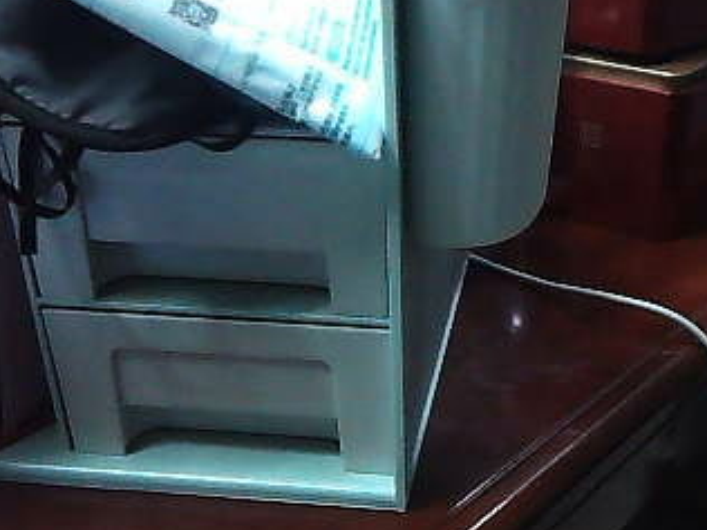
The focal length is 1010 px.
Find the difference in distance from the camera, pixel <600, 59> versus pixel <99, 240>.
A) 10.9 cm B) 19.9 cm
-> B)
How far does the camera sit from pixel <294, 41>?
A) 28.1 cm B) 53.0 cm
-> A)
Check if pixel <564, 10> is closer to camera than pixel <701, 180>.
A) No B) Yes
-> B)
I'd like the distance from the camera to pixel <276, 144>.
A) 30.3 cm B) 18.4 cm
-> A)
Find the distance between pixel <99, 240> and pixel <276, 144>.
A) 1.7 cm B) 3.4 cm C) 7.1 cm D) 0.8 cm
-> C)
